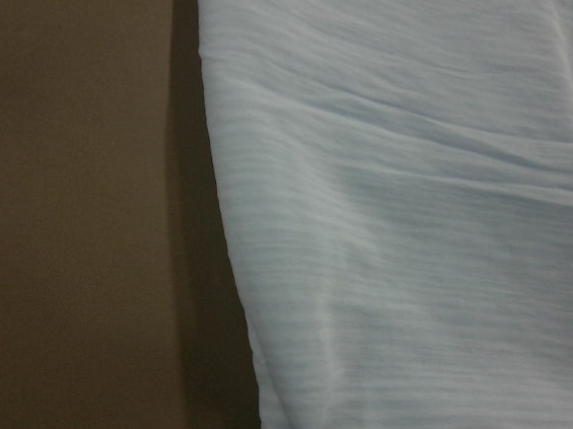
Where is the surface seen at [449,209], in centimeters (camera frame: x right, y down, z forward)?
(7.1, -0.2, 20.1)

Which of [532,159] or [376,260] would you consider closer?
[376,260]

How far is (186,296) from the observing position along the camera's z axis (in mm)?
170

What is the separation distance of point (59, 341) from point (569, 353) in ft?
0.68

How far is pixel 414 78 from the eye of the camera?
209 mm

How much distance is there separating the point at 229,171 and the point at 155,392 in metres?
0.08

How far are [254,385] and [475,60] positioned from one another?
6.98 inches

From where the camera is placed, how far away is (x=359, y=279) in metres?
0.18

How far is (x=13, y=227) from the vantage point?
15.9 cm

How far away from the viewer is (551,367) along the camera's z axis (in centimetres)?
19.7

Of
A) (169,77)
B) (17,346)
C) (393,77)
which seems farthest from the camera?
(393,77)

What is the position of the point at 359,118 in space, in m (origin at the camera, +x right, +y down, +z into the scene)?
(0.031, -0.041, 0.197)

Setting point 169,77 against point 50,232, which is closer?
point 50,232

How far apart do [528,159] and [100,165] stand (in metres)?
0.19

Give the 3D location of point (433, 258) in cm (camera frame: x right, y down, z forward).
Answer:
(6.2, 1.9, 19.5)

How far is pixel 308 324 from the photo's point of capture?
15.7 cm

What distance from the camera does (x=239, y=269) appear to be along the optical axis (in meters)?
0.16

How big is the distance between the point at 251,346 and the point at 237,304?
20 millimetres

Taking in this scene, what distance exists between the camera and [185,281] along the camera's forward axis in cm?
17.1

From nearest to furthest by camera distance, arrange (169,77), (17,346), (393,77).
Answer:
(17,346) < (169,77) < (393,77)

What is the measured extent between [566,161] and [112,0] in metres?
0.22

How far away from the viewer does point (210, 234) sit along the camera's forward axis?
176 mm

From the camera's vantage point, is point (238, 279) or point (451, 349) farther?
point (451, 349)
